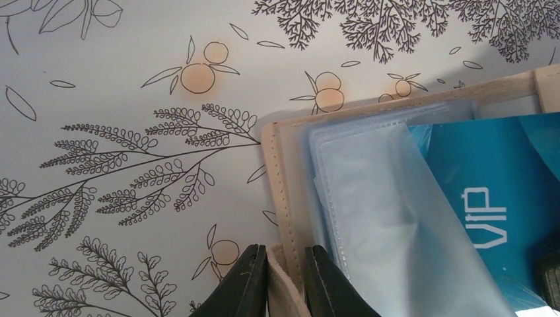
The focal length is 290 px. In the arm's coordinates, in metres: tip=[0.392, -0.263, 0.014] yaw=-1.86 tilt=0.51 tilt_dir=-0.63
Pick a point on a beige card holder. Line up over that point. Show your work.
Beige card holder: at (294, 203)
Spot straight below the gripper: (286, 261)
Gap right in the image ~ 0.004 m
Gap up in the image ~ 0.019 m
Image right, in the arm's axes = (cos(yaw), sin(yaw)) = (cos(-1.86), sin(-1.86)) = (-0.285, -0.958)
Image up, in the arm's axes = (-sin(yaw), cos(yaw)) = (0.958, -0.285)
Move = gap right * image right + gap up * image up = 0.004 * (-0.285, -0.958) + 0.019 * (0.958, -0.285) = (0.017, -0.009) m
Goal = tip + move = (0.392, -0.263) + (0.017, -0.009) = (0.409, -0.272) m
Length of the move = sqrt(0.017**2 + (-0.009)**2) = 0.019 m
Lined up already (within 0.02 m)? 0.019 < 0.02, so yes
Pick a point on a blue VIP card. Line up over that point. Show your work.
Blue VIP card: at (492, 156)
Spot straight below the gripper: (286, 261)
Gap right in the image ~ 0.066 m
Gap up in the image ~ 0.034 m
Image right, in the arm's axes = (cos(yaw), sin(yaw)) = (cos(-1.86), sin(-1.86)) = (-0.285, -0.958)
Image up, in the arm's axes = (-sin(yaw), cos(yaw)) = (0.958, -0.285)
Move = gap right * image right + gap up * image up = 0.066 * (-0.285, -0.958) + 0.034 * (0.958, -0.285) = (0.014, -0.073) m
Goal = tip + move = (0.392, -0.263) + (0.014, -0.073) = (0.406, -0.336) m
Length of the move = sqrt(0.014**2 + (-0.073)**2) = 0.074 m
Lined up already (within 0.02 m)? 0.074 >= 0.02, so no
